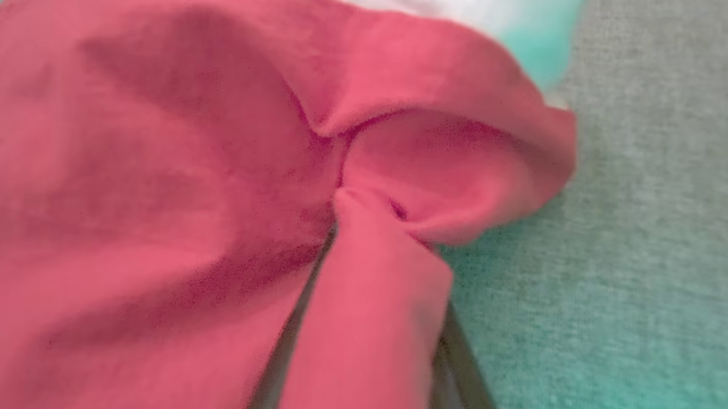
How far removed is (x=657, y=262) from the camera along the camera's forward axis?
0.09 m

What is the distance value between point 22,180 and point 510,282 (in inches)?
3.89

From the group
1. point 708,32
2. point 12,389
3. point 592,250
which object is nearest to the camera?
point 12,389

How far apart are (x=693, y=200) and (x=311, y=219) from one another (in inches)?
3.18

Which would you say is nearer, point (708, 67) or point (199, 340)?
point (199, 340)

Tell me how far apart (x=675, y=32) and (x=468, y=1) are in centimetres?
7.8

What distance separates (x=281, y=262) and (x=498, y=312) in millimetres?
44

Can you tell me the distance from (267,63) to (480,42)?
41 mm

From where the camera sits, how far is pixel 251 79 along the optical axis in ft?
0.28

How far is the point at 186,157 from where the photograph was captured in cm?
8.5

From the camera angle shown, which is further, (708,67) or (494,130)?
(708,67)

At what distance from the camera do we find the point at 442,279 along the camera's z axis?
0.235 ft

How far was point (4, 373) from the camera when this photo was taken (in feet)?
0.23

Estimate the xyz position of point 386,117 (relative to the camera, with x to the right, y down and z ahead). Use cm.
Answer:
(0.4, -1.6, 8.2)

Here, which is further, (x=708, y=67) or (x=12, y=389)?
(x=708, y=67)

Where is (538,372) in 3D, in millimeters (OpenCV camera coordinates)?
(32, 31, 81)

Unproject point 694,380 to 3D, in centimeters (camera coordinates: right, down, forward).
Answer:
(5.8, 3.1, 7.5)

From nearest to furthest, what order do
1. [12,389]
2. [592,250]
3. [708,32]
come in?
[12,389]
[592,250]
[708,32]

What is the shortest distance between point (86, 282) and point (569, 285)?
91 mm

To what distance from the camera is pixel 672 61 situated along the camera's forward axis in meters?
0.11

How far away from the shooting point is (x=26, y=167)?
84mm

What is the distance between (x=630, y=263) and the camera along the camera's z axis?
88 mm

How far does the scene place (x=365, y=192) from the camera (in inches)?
3.16
